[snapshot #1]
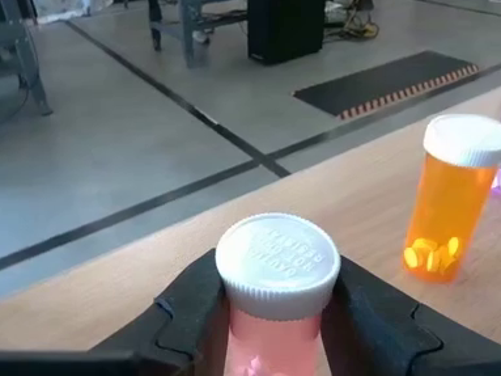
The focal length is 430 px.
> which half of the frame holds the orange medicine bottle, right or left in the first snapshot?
right
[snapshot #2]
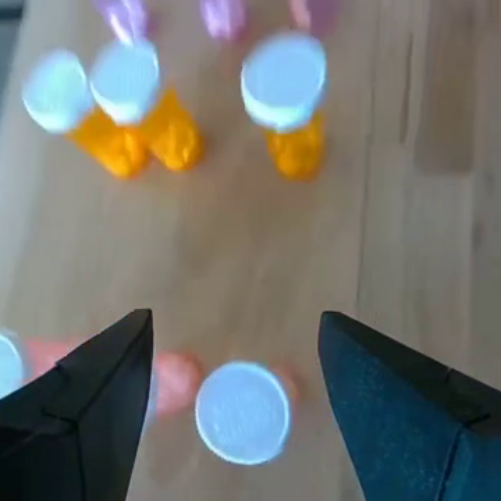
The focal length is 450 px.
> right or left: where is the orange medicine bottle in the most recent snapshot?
left
